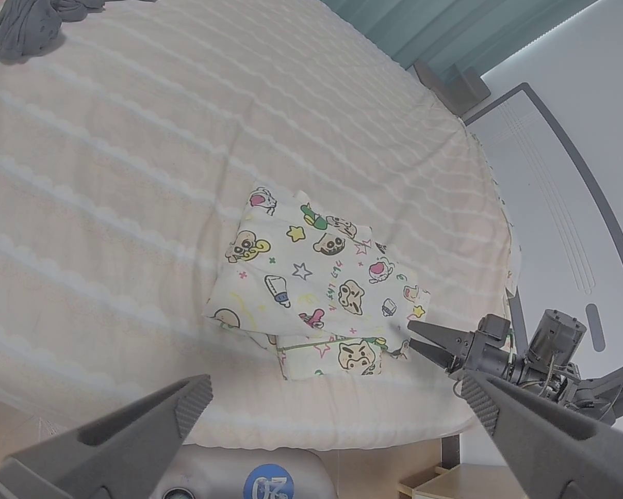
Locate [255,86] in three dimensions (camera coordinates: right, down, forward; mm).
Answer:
(-111, -305, 453)

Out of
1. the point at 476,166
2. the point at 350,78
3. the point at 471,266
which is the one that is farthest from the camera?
the point at 476,166

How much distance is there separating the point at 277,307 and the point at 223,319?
55mm

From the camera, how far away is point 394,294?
39.8cm

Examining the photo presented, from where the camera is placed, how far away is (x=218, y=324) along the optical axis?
27.7 cm

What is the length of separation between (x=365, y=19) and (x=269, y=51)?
108.8 cm

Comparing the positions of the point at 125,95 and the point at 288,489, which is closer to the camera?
the point at 125,95

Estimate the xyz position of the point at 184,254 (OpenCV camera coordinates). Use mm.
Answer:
(-141, 6, 285)

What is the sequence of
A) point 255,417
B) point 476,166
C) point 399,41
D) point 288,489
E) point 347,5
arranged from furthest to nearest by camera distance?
1. point 399,41
2. point 347,5
3. point 476,166
4. point 288,489
5. point 255,417

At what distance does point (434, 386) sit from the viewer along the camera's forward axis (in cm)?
43.1

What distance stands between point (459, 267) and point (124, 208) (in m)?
0.684

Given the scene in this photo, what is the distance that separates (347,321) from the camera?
33.6 cm

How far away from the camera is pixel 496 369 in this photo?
0.857ft

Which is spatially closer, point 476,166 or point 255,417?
point 255,417

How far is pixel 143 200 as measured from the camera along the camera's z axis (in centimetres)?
27.9

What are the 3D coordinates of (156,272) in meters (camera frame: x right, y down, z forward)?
(-0.163, 0.024, 0.261)

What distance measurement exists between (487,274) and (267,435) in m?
0.664

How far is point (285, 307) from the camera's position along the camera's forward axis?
278 mm

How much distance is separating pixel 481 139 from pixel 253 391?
4.991ft

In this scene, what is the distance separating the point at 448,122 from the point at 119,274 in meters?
1.094

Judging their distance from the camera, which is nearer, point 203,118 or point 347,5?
point 203,118

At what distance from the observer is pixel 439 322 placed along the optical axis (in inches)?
19.87

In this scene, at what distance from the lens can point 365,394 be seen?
1.142 ft
